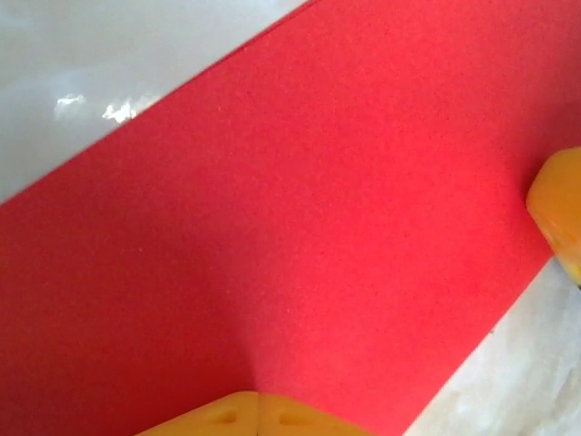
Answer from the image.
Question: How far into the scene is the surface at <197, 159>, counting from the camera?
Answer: approx. 74 mm

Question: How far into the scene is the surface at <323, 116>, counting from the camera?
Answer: approx. 87 mm

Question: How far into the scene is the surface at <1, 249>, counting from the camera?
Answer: approx. 60 mm

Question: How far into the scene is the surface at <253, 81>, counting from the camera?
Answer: approx. 77 mm

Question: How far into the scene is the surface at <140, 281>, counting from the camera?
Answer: approx. 73 mm

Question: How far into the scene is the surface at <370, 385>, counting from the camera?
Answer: approx. 112 mm

